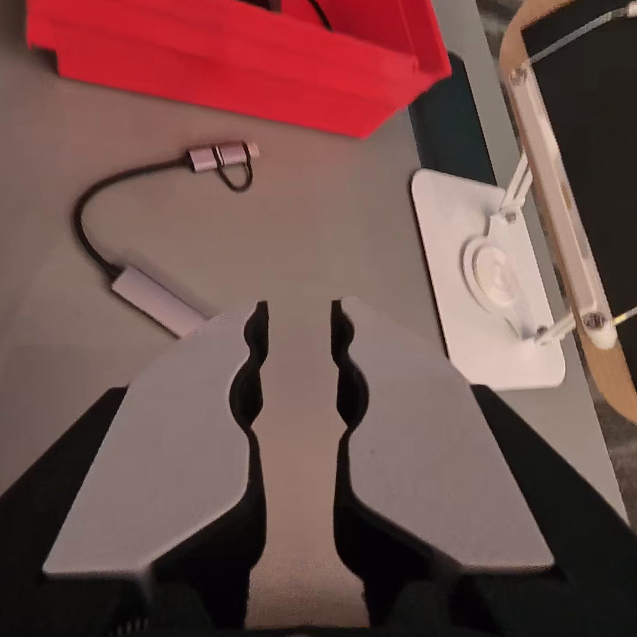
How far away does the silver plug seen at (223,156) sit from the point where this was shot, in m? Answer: The camera's distance to the silver plug seen at (223,156) comes out to 0.369 metres.
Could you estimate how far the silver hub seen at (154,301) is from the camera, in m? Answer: The camera's distance to the silver hub seen at (154,301) comes out to 0.306 metres.
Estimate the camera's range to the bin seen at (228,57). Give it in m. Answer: The bin seen at (228,57) sits 0.335 metres from the camera.
